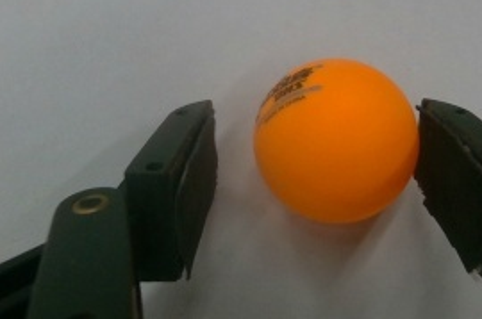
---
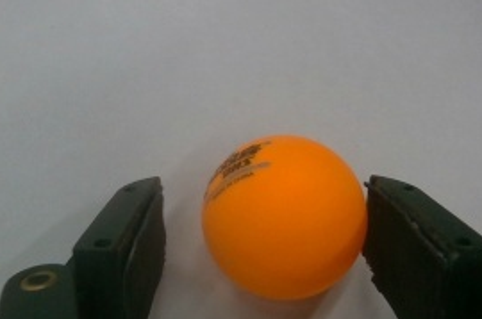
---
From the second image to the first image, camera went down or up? down
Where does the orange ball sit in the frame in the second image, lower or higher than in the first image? lower
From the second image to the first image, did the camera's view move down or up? down
